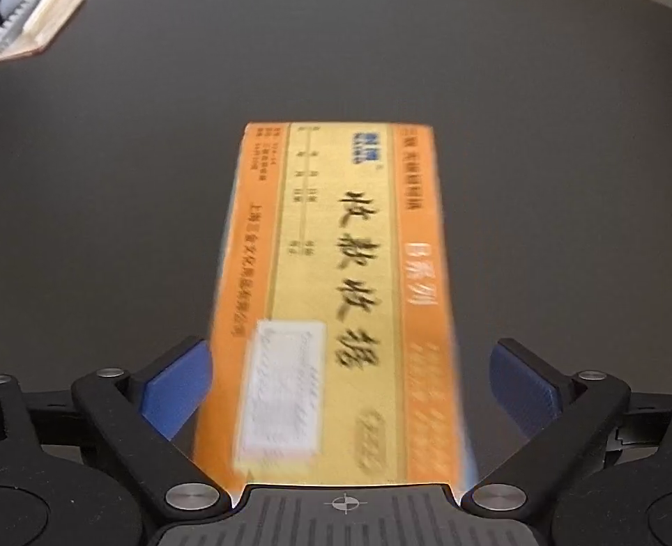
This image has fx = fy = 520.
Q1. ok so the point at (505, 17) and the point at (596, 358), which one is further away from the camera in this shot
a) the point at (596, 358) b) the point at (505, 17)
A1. b

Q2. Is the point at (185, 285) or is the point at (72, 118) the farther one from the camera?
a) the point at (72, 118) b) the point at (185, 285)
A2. a

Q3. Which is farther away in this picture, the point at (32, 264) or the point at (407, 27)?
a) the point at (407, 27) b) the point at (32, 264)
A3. a

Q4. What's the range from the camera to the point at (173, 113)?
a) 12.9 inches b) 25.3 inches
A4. a

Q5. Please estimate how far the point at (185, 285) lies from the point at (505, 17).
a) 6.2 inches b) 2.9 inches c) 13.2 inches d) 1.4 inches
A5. c

